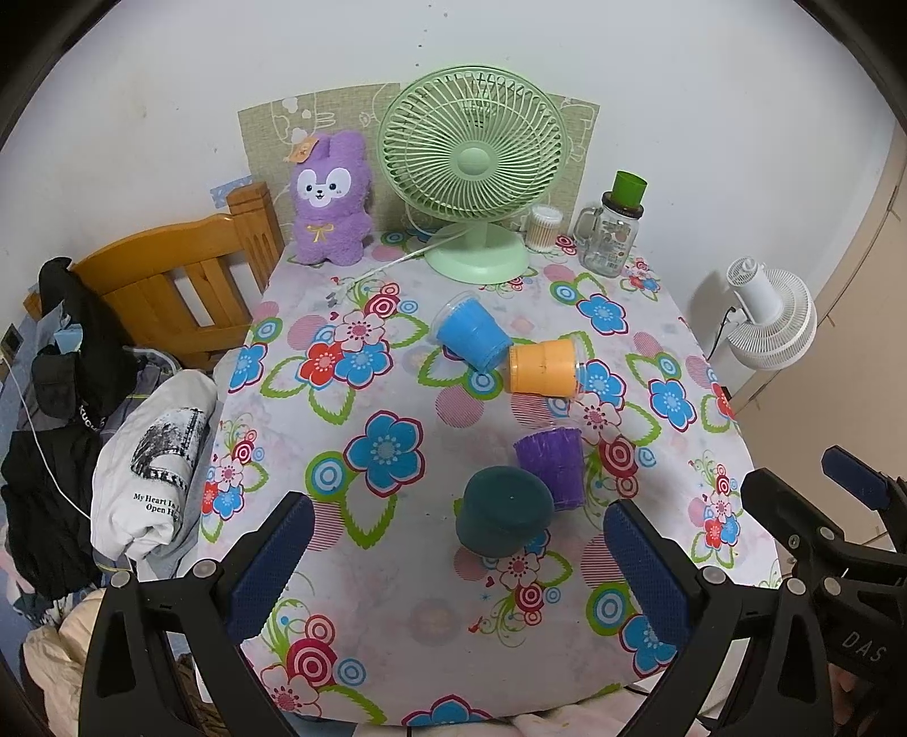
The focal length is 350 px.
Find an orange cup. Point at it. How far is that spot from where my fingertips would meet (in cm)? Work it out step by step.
Where the fingertips would meet: at (456, 485), depth ≈ 13.1 cm
Orange cup: at (541, 367), depth ≈ 36.5 cm
Forward = object depth - fingertip depth = 36.5 - 13.1 = 23.4 cm
Right of the fingertips ≈ 9.0 cm
Down from the fingertips ≈ -6.4 cm
Total distance = √(forward² + right² + down²) = √(23.4² + 9.0² + (-6.4)²) = 25.9 cm
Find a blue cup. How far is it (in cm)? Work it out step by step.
Pixel: (473, 335)
Opposite edges: (451, 353), (493, 318)
Size in pixels = √((493 - 451)² + (353 - 318)²) = 55 px
Real size ≈ 6.5 cm
Distance = focal length · real size / size in pixels = 350 · 6.5 / 55 = 41.4 cm
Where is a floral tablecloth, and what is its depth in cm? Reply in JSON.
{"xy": [396, 651], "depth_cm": 24.9}
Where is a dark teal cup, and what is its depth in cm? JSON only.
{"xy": [504, 516], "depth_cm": 22.1}
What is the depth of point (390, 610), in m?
0.27
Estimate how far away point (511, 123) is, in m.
0.28
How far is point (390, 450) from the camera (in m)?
0.36
